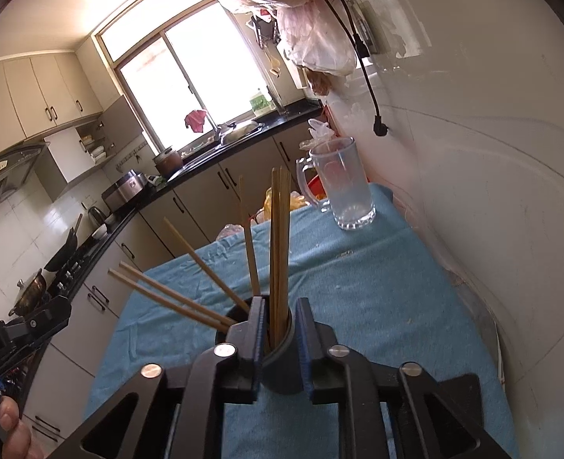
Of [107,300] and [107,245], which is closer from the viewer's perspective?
[107,300]

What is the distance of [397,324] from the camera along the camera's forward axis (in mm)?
247

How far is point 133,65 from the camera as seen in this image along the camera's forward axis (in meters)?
1.478

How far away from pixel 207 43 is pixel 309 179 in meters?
1.452

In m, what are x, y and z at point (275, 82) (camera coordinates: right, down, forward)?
(-0.044, -1.123, 1.578)

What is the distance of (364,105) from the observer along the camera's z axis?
62.3cm

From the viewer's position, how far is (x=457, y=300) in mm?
227

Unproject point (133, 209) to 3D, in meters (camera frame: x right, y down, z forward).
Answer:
(-1.103, -0.164, 1.530)

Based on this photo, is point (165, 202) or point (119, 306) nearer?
point (119, 306)

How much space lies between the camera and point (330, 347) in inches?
3.18

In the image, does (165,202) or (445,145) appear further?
(165,202)

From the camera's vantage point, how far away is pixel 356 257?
1.198 ft

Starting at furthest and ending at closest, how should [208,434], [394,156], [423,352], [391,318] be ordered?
[394,156], [391,318], [423,352], [208,434]

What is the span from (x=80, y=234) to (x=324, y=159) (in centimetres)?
195.2

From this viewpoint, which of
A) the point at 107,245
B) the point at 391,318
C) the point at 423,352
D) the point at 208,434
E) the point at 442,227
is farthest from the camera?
the point at 107,245

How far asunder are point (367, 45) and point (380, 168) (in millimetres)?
450

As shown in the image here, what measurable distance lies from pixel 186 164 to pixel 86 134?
1100 mm

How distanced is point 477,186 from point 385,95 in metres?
0.310

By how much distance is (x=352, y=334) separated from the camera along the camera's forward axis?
0.263m

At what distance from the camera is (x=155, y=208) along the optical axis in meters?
1.542

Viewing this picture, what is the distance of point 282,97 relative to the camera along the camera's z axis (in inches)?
65.16

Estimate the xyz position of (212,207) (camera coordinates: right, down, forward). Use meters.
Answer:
(-0.470, -0.150, 1.570)

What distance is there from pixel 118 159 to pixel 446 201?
7.998 ft
